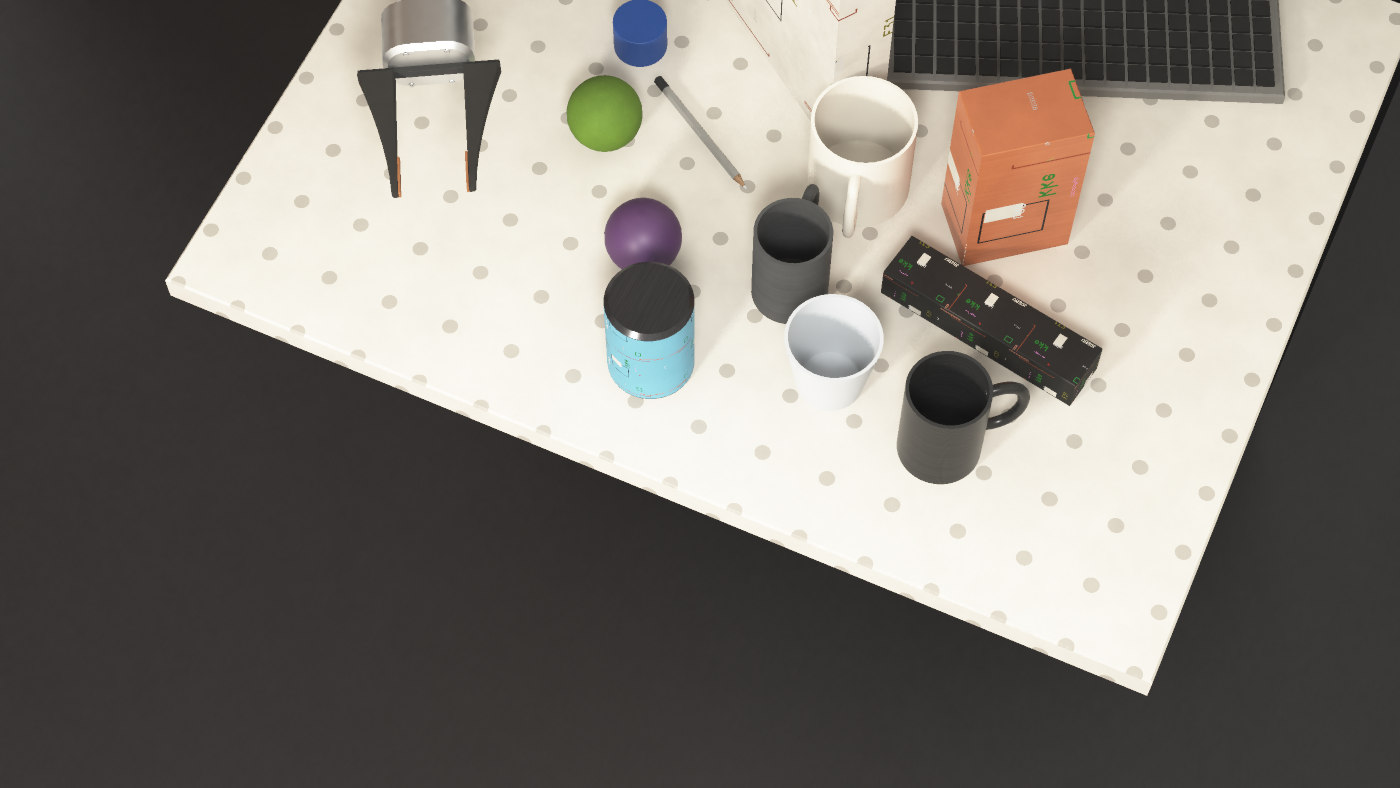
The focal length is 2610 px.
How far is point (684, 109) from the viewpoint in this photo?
232.1cm

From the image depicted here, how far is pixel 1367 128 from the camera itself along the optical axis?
2322 millimetres

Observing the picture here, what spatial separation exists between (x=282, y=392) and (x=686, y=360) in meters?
1.21

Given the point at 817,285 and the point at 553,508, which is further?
the point at 553,508

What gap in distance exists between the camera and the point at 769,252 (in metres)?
2.23

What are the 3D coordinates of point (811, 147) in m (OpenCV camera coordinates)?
(0.095, -0.210, 2.225)

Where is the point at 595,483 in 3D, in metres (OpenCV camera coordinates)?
(-0.128, 0.110, 3.206)

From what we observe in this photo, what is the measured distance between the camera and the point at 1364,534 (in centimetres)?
317.5

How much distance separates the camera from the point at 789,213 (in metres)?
2.19

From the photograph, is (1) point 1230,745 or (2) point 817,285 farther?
(1) point 1230,745

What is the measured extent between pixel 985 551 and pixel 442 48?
24.03 inches

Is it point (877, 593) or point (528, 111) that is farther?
point (877, 593)

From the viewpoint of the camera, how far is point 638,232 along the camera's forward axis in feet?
7.21

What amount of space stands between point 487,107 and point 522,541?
3.602 ft

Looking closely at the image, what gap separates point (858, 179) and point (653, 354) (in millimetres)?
238

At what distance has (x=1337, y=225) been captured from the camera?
2.81m

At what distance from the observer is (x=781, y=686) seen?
3083 millimetres
